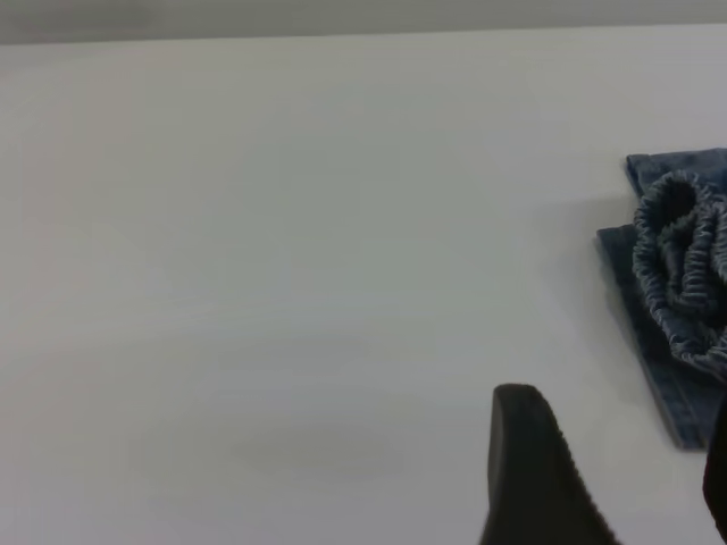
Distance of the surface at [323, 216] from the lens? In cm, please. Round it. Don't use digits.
fifty-seven centimetres
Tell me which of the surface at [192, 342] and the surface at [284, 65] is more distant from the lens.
the surface at [284, 65]
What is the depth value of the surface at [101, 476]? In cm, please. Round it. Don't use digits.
forty-four centimetres
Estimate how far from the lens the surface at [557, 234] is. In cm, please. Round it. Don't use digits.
fifty-seven centimetres
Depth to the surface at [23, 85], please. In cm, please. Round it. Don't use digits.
sixty-five centimetres
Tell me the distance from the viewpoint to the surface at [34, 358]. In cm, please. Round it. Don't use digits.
forty-eight centimetres
